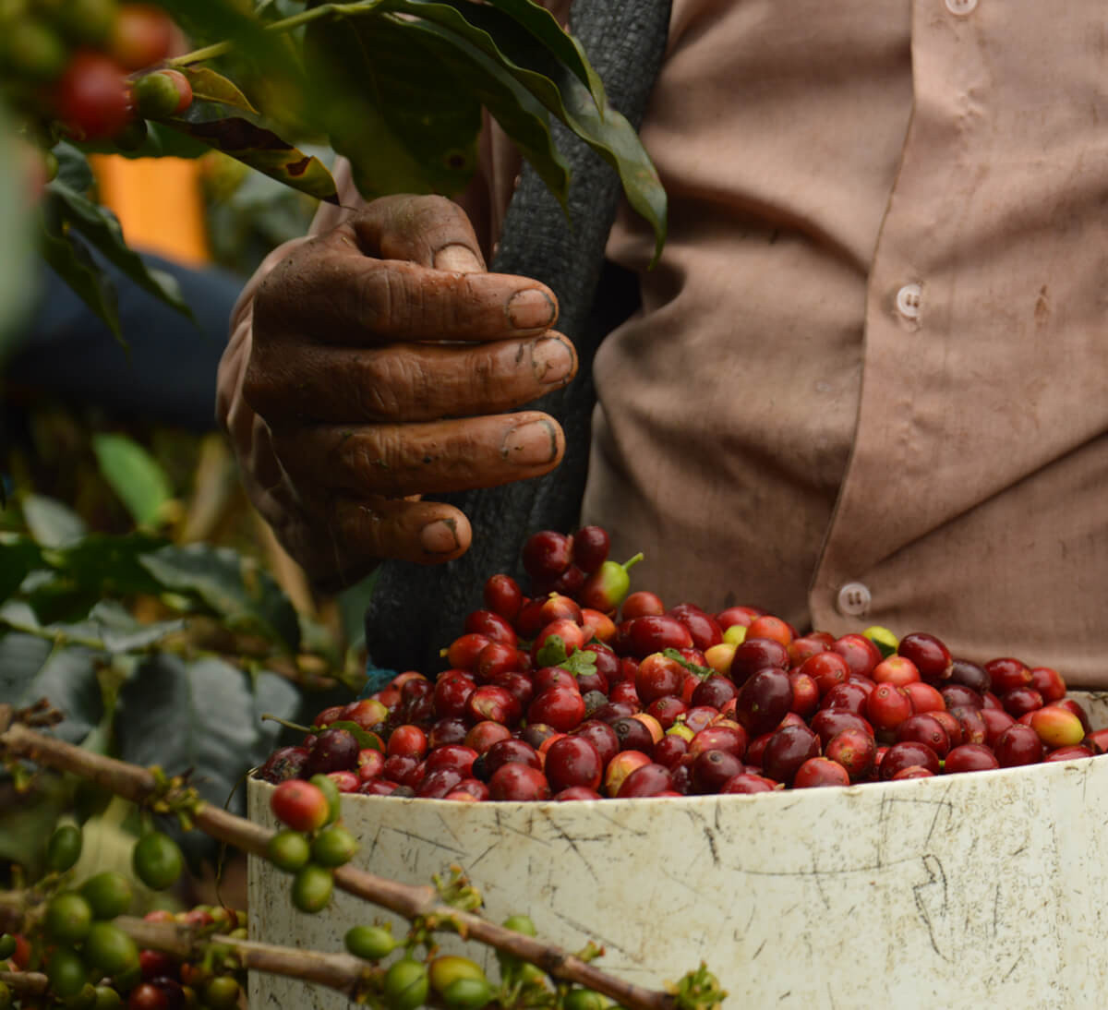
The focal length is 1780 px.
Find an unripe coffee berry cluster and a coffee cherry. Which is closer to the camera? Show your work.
Unripe coffee berry cluster: pixel (309, 839), depth ≈ 35.8 cm
Coffee cherry: pixel (93, 96), depth ≈ 28.8 cm
Depths: 28.8 < 35.8
Closer to the camera: coffee cherry
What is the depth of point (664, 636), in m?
0.523
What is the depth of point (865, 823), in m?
0.407
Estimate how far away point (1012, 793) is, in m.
0.418
